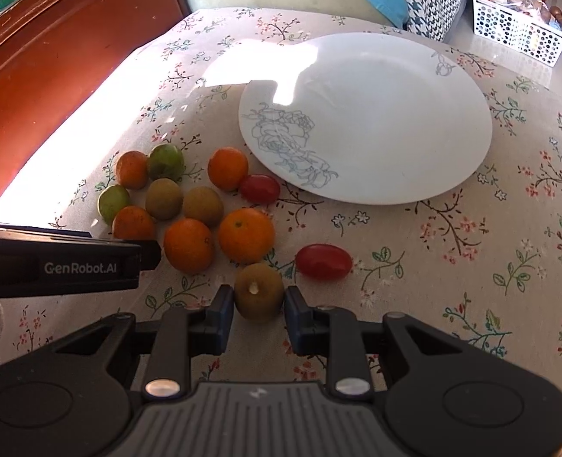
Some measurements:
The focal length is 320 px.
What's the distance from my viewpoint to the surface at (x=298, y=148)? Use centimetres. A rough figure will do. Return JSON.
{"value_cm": 22}
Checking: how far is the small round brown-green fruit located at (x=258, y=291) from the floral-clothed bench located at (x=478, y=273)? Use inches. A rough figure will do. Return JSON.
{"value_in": 5}
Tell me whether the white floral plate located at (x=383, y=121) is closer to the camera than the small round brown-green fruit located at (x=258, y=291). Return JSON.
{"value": false}
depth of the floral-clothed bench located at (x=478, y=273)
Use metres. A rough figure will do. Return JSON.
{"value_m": 0.17}
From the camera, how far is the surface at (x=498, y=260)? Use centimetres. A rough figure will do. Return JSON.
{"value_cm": 17}
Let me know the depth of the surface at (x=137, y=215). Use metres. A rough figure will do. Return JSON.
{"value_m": 0.20}
